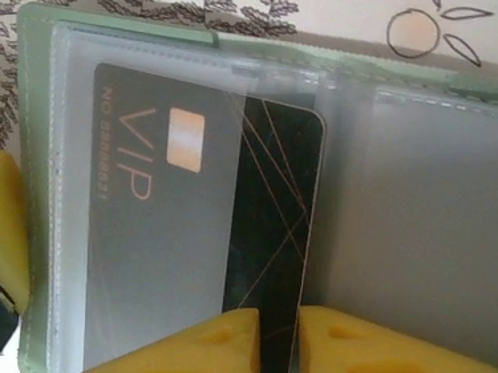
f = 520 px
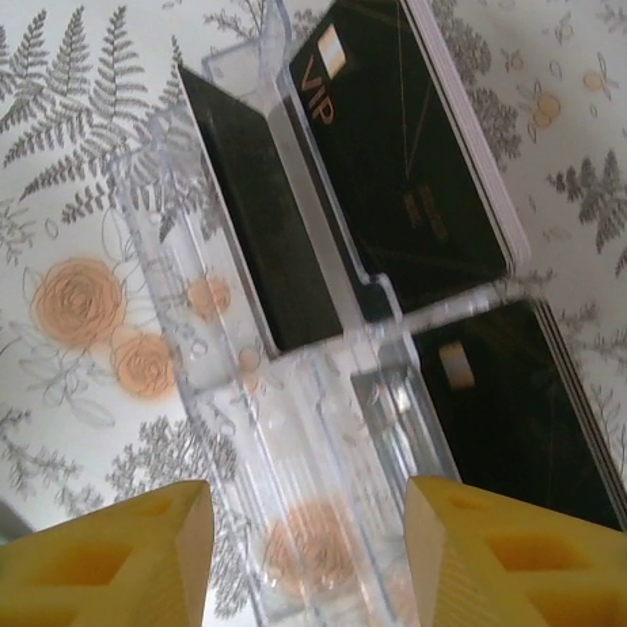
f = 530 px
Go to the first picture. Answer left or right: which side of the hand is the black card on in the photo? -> Left
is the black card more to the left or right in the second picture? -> Right
